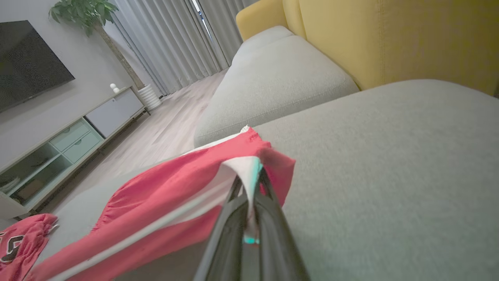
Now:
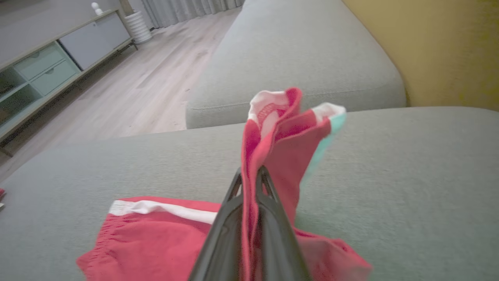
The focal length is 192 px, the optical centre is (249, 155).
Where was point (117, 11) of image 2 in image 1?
[131, 87]
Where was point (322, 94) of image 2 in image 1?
[292, 103]
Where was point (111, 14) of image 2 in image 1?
[126, 90]
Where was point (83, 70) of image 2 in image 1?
[106, 138]
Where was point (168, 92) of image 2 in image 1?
[179, 141]
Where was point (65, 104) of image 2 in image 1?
[91, 169]
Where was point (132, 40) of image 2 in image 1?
[145, 108]
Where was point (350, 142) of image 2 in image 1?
[305, 120]
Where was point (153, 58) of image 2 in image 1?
[164, 118]
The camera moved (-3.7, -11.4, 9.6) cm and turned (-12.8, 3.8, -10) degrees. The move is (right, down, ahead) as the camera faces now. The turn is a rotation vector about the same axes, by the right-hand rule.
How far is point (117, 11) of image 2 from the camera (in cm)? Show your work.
Match in image 1: (131, 87)
Lens distortion: too large to triangulate
Depth by eye ≈ 224.3 cm
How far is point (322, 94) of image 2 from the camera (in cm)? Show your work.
Match in image 1: (292, 103)
Lens distortion: small
With the camera's turn undone = (292, 103) rotated by (12.8, -3.8, 10) degrees = (295, 63)
Disparity in y = 63 - 94 = -31 px
Pixels from centre = 63 - 155 = -92 px
Depth = (focal length * move down - pixels from centre * move ahead) / disparity = (192 * (-11.4) - (-92) * 9.6) / (-31) = (-2188.8 - (-883.2)) / (-31) = -1305.6 / (-31) = 42.1 cm
